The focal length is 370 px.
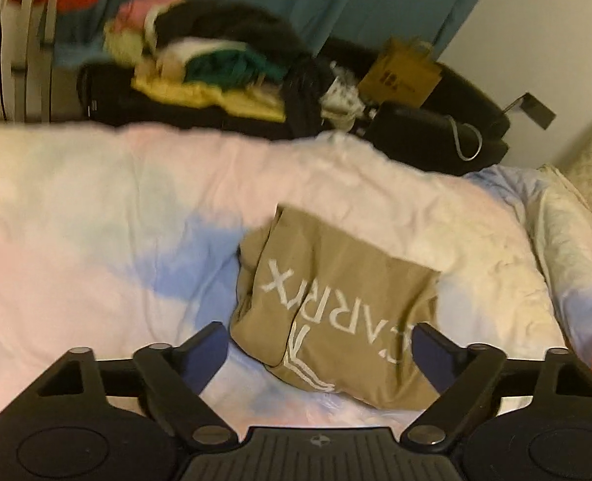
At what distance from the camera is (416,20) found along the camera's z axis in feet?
4.895

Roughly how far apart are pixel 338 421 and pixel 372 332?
0.098m

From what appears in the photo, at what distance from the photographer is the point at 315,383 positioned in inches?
12.62

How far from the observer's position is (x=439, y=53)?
5.471 ft

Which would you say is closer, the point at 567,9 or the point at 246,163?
the point at 246,163

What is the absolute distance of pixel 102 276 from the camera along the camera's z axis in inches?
12.75

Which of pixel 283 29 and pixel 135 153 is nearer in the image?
pixel 135 153

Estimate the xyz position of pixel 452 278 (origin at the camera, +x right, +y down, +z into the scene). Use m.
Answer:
(0.243, 0.059, 0.533)

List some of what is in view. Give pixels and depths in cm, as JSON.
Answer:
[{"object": "tan T-shirt", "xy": [342, 291], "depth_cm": 36.9}]

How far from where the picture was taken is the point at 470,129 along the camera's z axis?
122.0 centimetres

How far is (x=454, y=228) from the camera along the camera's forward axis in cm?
63.0

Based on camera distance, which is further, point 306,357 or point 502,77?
point 502,77

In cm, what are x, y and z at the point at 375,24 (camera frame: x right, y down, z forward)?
(35.2, -100.3, 146.3)

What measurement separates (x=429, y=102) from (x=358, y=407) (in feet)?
4.859

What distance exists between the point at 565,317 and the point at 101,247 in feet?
2.729

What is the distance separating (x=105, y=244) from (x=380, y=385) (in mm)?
313

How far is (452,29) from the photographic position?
1.546 meters

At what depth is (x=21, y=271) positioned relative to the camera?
0.283 metres
